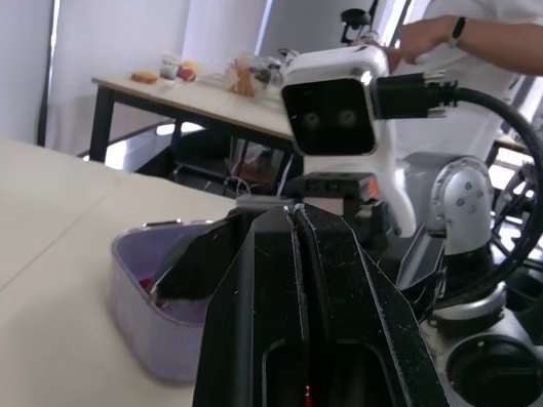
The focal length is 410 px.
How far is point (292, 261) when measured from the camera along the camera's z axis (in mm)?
69

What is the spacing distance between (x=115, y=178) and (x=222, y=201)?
186mm

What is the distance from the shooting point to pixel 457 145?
917mm

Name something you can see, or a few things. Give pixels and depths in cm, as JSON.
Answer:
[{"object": "purple basin", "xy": [142, 323], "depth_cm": 32.1}]

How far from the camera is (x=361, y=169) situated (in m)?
0.19

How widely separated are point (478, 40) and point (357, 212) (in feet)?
2.78

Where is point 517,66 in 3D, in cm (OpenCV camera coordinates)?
(52.3, -29.3, 85.7)

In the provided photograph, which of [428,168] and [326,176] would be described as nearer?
[326,176]

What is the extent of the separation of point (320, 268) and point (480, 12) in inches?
42.14

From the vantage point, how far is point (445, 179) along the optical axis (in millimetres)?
268

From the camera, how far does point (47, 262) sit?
428 millimetres

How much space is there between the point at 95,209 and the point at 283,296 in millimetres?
554

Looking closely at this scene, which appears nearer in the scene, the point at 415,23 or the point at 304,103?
the point at 304,103

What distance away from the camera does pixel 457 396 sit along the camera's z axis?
31.9 cm

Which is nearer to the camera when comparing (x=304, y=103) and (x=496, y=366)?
(x=304, y=103)

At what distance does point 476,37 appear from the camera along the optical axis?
0.85m

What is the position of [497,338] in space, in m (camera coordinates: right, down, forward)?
(0.161, 0.097, 0.295)

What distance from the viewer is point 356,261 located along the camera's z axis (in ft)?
0.23
